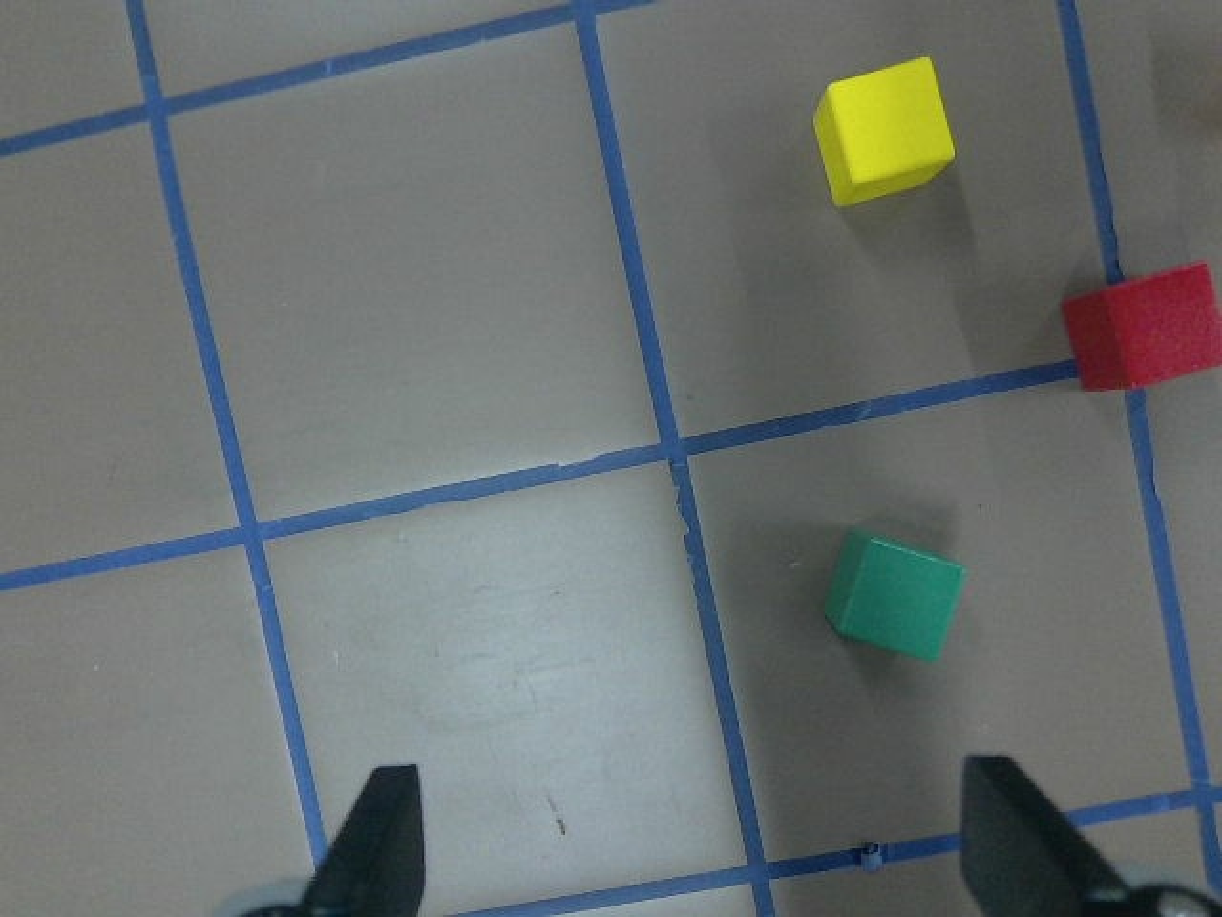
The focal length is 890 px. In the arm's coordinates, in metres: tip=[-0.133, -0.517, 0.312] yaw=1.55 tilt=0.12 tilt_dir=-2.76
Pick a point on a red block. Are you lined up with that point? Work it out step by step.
Red block: pixel (1148, 329)
Where the gripper would land: (673, 566)
Gap right in the picture ≈ 0.224 m
Gap up in the picture ≈ 0.114 m
Picture right, in the arm's axes = (cos(yaw), sin(yaw)) = (cos(1.55), sin(1.55)) = (0.021, 1.000)
Picture up, in the arm's axes = (-sin(yaw), cos(yaw)) = (-1.000, 0.021)
Move = gap right × picture right + gap up × picture up = 0.224 × (0.021, 1.000) + 0.114 × (-1.000, 0.021) = (-0.109, 0.226) m
New position = tip + move = (-0.133, -0.517) + (-0.109, 0.226) = (-0.242, -0.291) m
Distance to move = √((-0.109)² + 0.226²) = 0.251 m
Lined up (within 0.02 m)? 0.251 ≥ 0.02, so no
